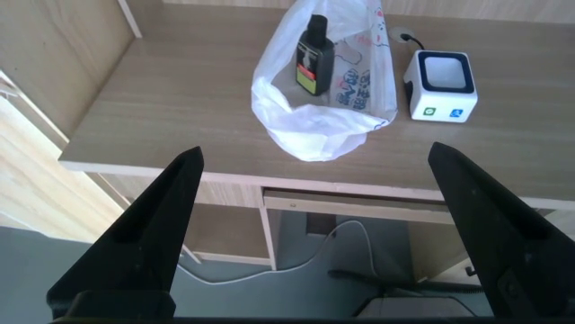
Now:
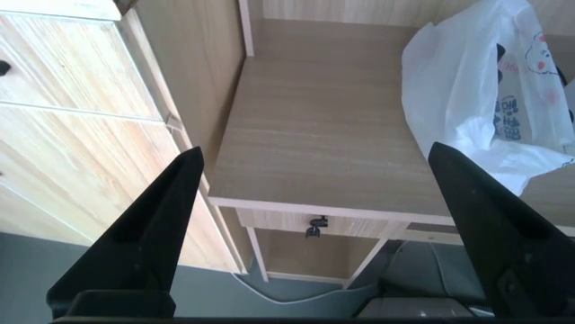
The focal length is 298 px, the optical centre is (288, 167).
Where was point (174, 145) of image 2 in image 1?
[18, 111]
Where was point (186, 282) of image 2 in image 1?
hidden
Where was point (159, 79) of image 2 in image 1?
out of view
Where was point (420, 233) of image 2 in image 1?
[282, 200]
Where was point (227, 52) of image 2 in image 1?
[101, 31]
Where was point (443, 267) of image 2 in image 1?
[374, 250]
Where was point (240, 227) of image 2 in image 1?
hidden
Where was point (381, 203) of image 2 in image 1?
[214, 165]
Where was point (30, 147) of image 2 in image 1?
out of view
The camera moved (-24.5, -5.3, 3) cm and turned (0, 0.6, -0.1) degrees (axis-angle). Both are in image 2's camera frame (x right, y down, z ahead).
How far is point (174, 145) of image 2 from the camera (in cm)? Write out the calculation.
Same point in image 1: (18, 111)
Lens distortion: small
Corrected for the turn = (18, 111) rotated by (0, -0.6, 0.1) degrees = (12, 110)
Disparity in x = 12 - 174 = -162 px
Pixels from centre = 12 - 288 = -276 px
Depth = (focal length * move right - pixels from centre * move ahead) / disparity = (298 * (-24.5) - (-276) * 3) / (-162) = (-7301 - (-828)) / (-162) = -6473 / (-162) = 40.0 cm
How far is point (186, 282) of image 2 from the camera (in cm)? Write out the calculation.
Same point in image 1: hidden, so can't triangulate
Depth by eye ≈ 101.9 cm
